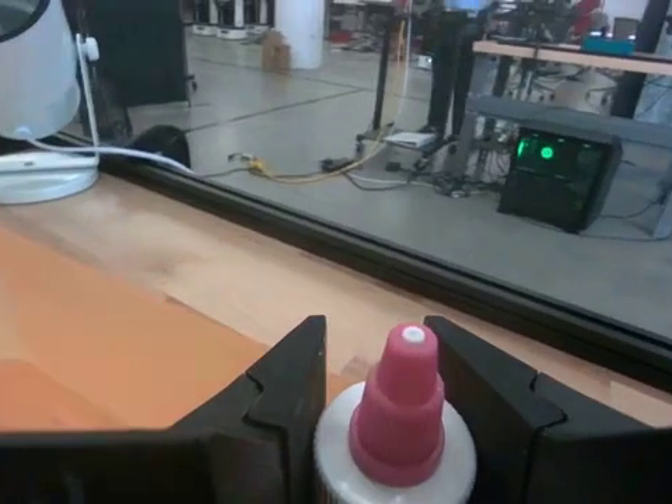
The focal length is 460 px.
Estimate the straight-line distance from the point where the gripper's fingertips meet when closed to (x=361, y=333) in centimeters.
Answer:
14.4

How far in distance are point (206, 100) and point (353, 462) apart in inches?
172.83

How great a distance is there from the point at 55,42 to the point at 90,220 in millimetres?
129

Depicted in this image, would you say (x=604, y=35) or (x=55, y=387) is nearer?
(x=55, y=387)

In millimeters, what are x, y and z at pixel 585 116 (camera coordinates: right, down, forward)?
(1254, -678, 2285)

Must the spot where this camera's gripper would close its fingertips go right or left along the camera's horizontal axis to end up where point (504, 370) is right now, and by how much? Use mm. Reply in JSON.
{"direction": "right", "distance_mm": 18}

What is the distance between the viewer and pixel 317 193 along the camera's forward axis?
258.1 cm

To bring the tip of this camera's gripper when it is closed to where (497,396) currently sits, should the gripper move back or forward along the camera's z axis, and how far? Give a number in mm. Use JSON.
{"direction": "back", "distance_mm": 41}

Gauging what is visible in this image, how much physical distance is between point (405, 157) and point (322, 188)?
27.95 inches

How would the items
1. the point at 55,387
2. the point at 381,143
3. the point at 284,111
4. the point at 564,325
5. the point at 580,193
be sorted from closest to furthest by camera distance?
the point at 55,387, the point at 564,325, the point at 580,193, the point at 381,143, the point at 284,111

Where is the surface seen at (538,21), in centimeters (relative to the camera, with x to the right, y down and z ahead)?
(114.4, -130.2, 257.1)

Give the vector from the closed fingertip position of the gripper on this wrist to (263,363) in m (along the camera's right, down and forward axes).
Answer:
(-0.022, 0.000, -0.030)

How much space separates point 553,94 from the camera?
9.076 ft

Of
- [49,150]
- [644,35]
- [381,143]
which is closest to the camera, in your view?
[49,150]

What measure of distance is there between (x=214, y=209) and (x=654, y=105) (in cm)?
297.6

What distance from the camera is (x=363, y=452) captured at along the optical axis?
6.9 centimetres

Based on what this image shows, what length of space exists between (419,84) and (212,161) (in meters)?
1.601

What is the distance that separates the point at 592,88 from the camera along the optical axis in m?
2.659

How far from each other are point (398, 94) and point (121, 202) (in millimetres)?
3325

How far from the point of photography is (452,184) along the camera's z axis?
2783 mm

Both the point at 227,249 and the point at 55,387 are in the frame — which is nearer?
the point at 55,387

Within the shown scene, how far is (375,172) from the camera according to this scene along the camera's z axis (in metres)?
2.916

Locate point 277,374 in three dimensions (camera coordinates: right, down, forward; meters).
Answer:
(-0.009, 0.020, 0.074)

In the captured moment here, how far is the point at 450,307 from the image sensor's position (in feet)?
0.918

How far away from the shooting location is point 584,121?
2.247 meters

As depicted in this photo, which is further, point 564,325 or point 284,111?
point 284,111

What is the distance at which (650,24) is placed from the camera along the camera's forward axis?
245.4 cm
